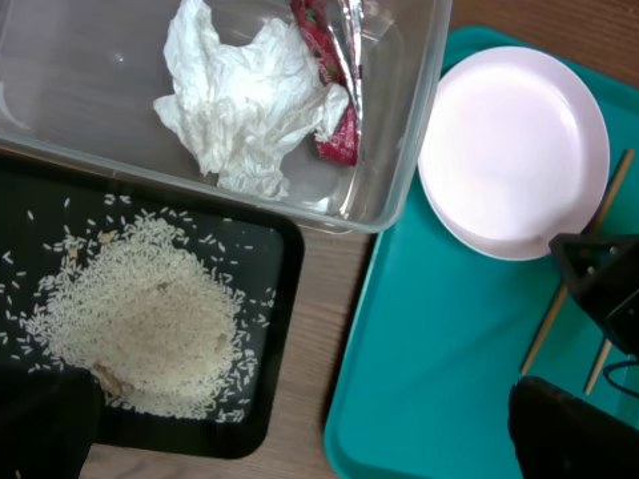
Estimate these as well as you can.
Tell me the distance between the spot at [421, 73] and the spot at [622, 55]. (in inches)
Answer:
It's about 11.3 inches.
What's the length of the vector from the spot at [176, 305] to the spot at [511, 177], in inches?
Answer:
Straight line: 12.5 inches.
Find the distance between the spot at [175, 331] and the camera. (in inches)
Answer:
13.5 inches, roughly.
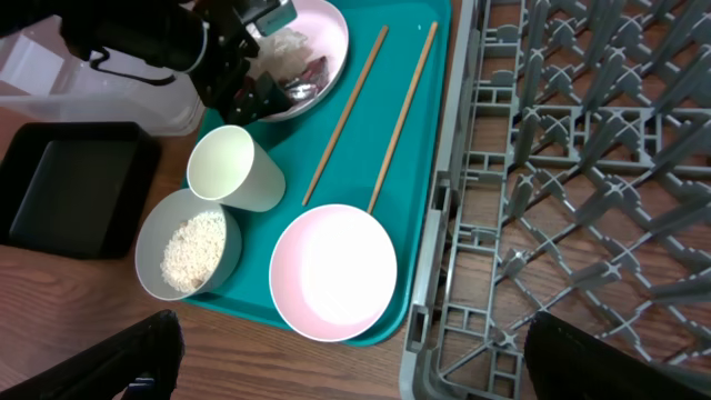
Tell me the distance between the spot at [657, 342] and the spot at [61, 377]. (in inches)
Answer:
It's about 14.1 inches.
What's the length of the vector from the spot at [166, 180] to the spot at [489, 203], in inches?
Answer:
Straight line: 16.0 inches.
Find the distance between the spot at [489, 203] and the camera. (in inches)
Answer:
13.4 inches, roughly.
